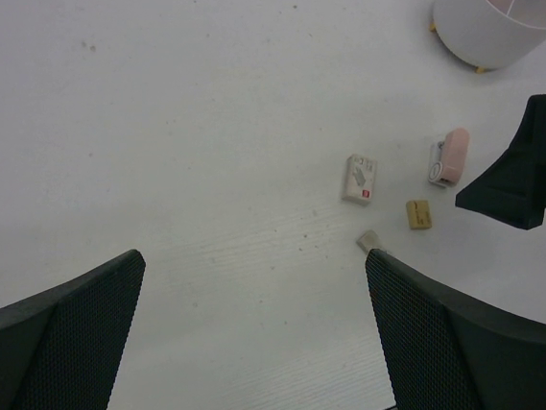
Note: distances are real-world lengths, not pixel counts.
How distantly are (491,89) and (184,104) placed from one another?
41.8 cm

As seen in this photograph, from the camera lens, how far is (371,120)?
0.466m

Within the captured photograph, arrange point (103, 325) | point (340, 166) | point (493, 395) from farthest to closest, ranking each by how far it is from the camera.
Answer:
point (340, 166) → point (103, 325) → point (493, 395)

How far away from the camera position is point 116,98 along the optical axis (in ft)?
1.350

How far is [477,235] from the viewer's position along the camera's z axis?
0.444m

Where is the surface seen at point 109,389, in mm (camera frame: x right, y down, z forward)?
(-53, 60, 119)

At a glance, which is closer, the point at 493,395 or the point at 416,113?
the point at 493,395

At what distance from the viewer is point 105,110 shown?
404 mm

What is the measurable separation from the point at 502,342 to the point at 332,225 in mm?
349

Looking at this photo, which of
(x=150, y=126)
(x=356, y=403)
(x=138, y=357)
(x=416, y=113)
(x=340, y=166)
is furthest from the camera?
(x=416, y=113)

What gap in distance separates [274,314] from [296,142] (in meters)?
0.194

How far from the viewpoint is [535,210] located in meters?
0.283

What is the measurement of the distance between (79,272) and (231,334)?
157 millimetres

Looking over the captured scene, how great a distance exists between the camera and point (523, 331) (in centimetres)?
7.1

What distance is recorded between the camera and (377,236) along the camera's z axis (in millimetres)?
414

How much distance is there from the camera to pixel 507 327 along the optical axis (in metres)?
0.075

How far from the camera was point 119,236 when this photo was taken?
0.366 metres

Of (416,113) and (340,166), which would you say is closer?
(340,166)

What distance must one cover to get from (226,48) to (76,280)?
409mm

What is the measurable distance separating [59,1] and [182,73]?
6.59 inches

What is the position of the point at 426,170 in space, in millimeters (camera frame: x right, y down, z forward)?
(188, -42, 459)

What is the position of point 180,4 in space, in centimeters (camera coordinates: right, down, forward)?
(-11.4, -24.9, 46.7)
